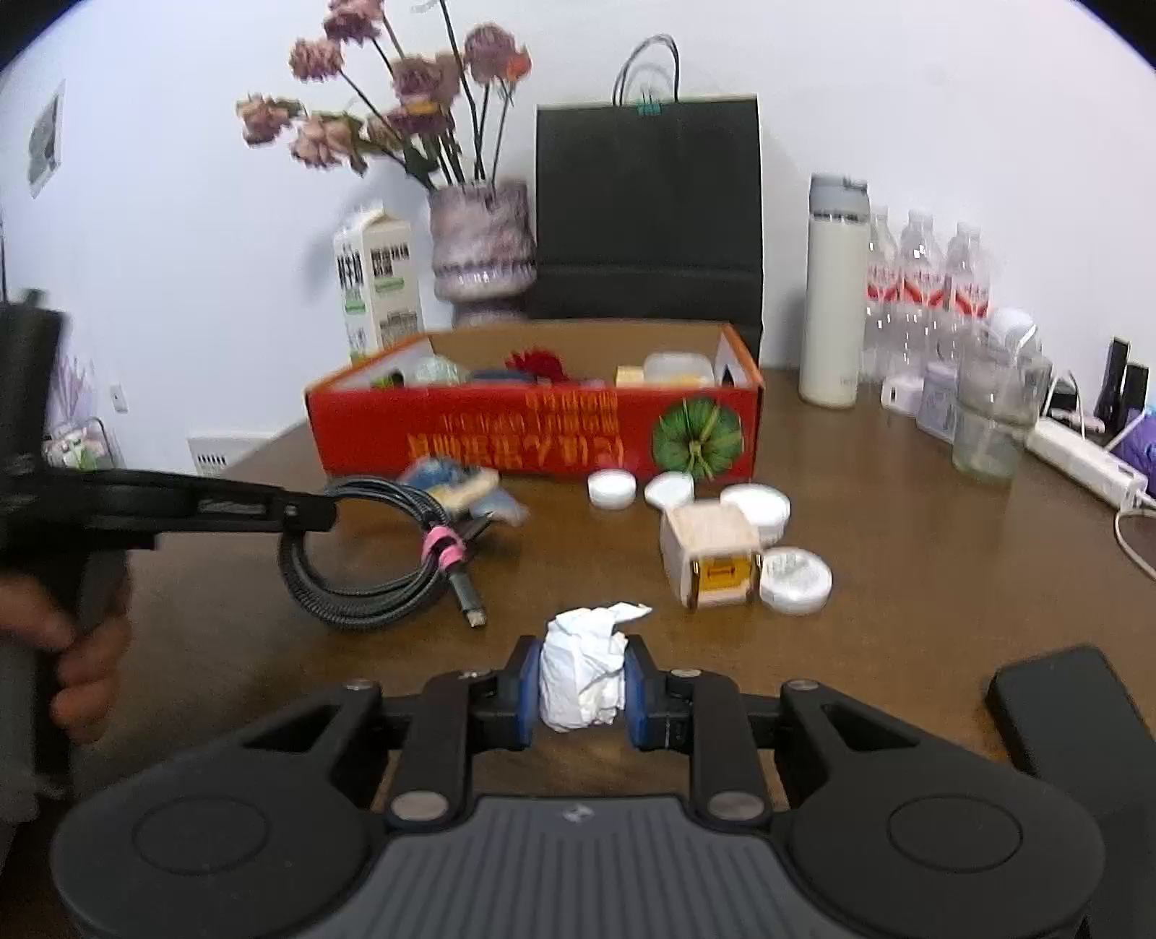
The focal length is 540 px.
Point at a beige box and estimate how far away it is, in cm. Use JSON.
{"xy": [708, 542], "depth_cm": 23.0}
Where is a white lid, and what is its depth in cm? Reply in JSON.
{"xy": [796, 578], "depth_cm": 24.0}
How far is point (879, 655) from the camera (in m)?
0.20
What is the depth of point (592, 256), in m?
0.54
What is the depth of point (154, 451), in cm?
112.3
